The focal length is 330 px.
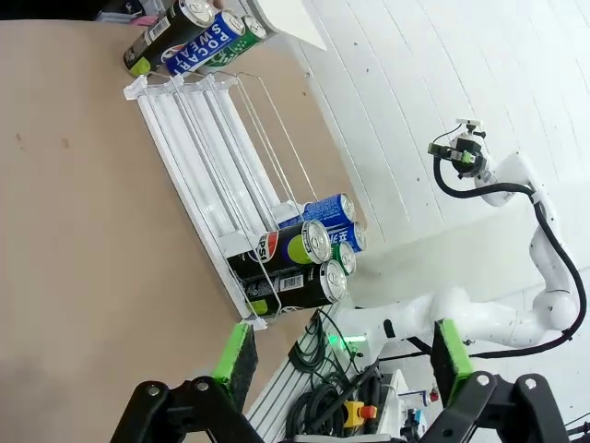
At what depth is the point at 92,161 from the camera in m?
0.323

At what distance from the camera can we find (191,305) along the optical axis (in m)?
0.393

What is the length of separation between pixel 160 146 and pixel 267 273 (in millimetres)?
219

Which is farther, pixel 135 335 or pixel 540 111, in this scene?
pixel 540 111

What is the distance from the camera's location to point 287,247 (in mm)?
395

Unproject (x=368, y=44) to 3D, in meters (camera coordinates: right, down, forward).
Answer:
(0.431, -1.052, 1.716)

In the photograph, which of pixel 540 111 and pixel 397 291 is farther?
pixel 397 291

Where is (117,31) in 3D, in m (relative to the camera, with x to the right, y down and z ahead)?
(-0.261, -0.287, 0.387)

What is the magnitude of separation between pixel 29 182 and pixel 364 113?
1.858 m

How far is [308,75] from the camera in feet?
6.319

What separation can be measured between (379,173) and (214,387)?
6.459 ft

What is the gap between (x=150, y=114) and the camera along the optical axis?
40.4 cm

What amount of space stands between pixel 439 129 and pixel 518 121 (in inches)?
19.27

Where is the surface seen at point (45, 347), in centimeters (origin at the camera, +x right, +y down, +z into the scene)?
(-22.5, 11.0, 22.8)

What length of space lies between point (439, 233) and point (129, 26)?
1868 mm

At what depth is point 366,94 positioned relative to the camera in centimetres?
182.6

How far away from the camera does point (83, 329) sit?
26.8cm

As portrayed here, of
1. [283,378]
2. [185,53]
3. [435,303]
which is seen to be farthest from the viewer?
[435,303]

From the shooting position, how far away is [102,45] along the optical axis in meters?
0.359

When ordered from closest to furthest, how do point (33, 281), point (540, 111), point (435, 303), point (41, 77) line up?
point (33, 281), point (41, 77), point (435, 303), point (540, 111)

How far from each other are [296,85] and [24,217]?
2.594 ft

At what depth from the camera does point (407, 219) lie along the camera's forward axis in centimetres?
195.2

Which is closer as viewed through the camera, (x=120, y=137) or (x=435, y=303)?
(x=120, y=137)
